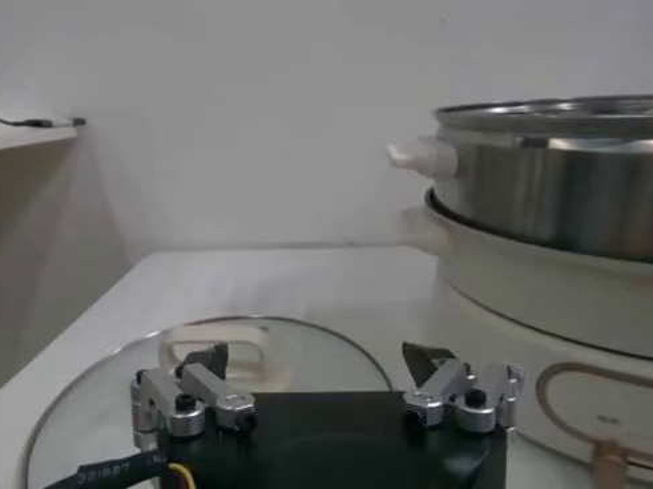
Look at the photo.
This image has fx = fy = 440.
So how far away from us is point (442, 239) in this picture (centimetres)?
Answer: It's roughly 33.1 cm from the lens.
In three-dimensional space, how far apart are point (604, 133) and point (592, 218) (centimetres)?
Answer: Roughly 4.4 cm.
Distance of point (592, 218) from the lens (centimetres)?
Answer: Depth: 24.3 cm.
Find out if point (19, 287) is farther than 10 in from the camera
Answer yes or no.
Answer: yes
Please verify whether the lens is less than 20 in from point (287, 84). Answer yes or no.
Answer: no
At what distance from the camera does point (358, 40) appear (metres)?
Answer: About 0.613 m from the camera.
